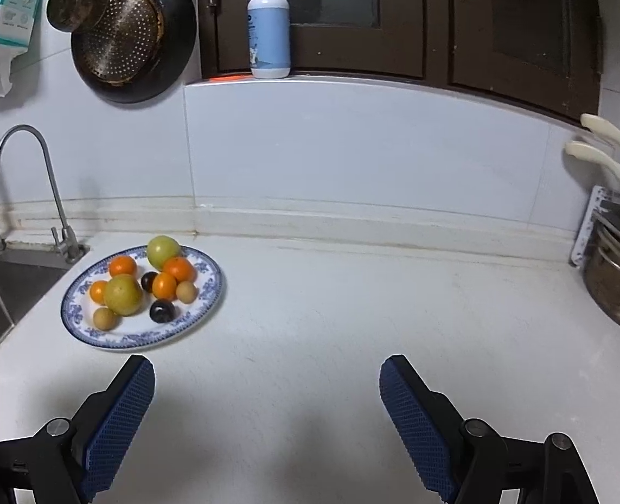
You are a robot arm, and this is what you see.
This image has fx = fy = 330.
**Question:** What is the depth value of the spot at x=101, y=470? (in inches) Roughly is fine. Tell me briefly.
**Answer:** 2 in.

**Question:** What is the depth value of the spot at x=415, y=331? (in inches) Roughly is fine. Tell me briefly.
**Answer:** 14 in.

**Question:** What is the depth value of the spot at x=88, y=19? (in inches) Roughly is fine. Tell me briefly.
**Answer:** 12 in.

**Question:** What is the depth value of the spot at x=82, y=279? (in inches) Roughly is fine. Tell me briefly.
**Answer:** 15 in.

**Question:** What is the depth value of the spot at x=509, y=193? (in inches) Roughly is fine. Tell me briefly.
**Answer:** 19 in.

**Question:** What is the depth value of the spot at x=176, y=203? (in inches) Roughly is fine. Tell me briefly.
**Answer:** 21 in.

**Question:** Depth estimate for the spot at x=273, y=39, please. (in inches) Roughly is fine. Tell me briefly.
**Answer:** Roughly 16 in.

